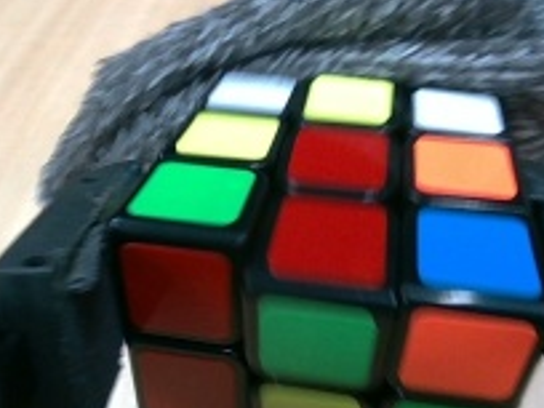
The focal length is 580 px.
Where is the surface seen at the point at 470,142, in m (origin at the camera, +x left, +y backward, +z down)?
(-0.033, -0.094, -0.010)

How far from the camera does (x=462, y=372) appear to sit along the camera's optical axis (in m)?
0.075

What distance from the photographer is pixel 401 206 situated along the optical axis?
8.4 cm

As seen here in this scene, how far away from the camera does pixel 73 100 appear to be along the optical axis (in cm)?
30.4

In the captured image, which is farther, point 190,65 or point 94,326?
point 190,65

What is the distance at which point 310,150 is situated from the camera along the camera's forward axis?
9.3 cm

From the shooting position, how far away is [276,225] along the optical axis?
8.1cm

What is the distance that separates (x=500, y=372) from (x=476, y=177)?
29 mm

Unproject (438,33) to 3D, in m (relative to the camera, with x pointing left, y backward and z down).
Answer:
(-0.035, -0.121, -0.036)

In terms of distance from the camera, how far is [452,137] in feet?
0.312

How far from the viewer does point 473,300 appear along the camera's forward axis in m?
0.070

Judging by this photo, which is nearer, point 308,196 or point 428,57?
point 308,196

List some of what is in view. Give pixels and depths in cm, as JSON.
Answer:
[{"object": "puzzle cube", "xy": [329, 297], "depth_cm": 7.2}]

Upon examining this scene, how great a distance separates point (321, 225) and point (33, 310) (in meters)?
0.039

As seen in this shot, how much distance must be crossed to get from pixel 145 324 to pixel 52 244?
17 millimetres

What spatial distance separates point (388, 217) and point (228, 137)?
0.030 meters

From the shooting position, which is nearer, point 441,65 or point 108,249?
point 108,249

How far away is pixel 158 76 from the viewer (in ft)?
0.416
